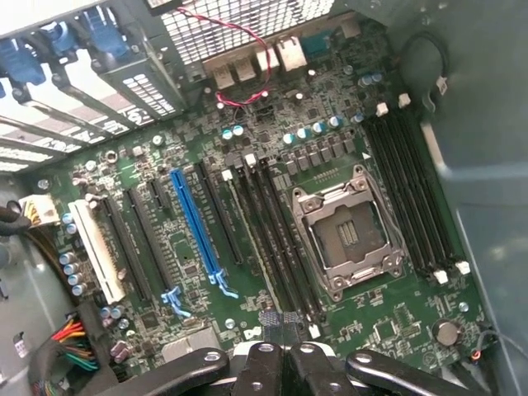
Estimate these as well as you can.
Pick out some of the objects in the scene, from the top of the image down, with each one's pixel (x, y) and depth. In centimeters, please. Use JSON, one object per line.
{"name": "black cable", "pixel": [437, 43], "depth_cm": 22.1}
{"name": "red wire", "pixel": [250, 100], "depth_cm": 27.1}
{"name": "multicolored wire bundle", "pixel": [29, 210], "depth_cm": 23.8}
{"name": "green motherboard", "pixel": [195, 213], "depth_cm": 26.4}
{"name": "black cable", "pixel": [49, 253], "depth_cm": 26.2}
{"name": "black cable", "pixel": [485, 333], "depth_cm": 27.5}
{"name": "multicolored wire bundle", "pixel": [72, 336], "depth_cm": 23.7}

